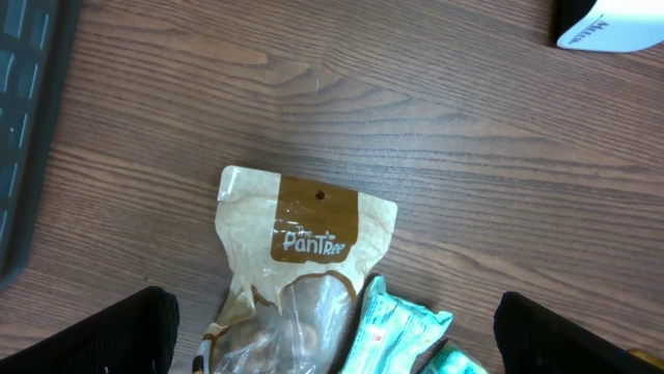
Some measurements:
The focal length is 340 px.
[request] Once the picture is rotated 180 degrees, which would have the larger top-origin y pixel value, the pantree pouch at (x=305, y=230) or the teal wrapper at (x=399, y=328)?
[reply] the pantree pouch
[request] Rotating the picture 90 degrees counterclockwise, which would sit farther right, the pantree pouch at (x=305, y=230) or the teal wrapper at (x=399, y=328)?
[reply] the teal wrapper
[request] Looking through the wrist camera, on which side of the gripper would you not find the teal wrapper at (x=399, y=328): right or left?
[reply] left
